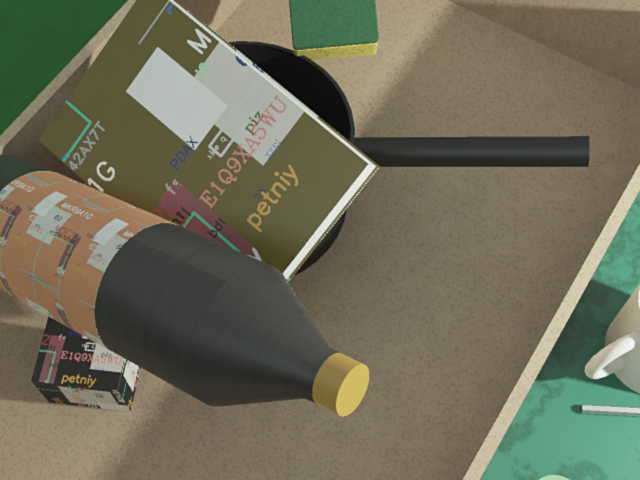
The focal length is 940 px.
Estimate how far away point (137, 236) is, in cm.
55.5
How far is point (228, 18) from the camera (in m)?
0.863
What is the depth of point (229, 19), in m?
0.863
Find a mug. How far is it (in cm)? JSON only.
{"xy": [630, 342], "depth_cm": 64.1}
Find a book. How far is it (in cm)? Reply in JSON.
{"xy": [206, 139], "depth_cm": 61.5}
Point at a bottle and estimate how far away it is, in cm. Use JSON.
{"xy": [164, 296], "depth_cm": 52.2}
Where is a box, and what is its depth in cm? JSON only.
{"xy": [82, 371], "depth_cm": 65.3}
